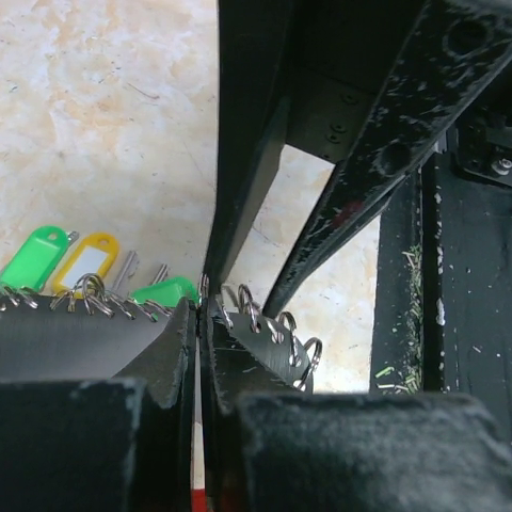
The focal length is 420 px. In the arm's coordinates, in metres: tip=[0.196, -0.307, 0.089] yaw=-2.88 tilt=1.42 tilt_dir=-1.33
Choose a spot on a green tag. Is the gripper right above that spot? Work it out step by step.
Green tag: pixel (34, 261)
Spot straight below the gripper: (184, 370)
Gap right in the image ≈ -0.084 m
Gap up in the image ≈ 0.055 m
Image right, in the arm's axes = (cos(yaw), sin(yaw)) = (cos(-2.88), sin(-2.88)) = (-0.966, -0.259)
Image up, in the arm's axes = (-sin(yaw), cos(yaw)) = (0.259, -0.966)
Move = gap right * image right + gap up * image up = -0.084 * (-0.966, -0.259) + 0.055 * (0.259, -0.966) = (0.095, -0.031) m
Target = tip + move = (0.196, -0.307) + (0.095, -0.031) = (0.291, -0.338) m
Distance to move = sqrt(0.095^2 + (-0.031)^2) = 0.100 m
Lined up (within 0.02 m)? 0.100 >= 0.02, so no
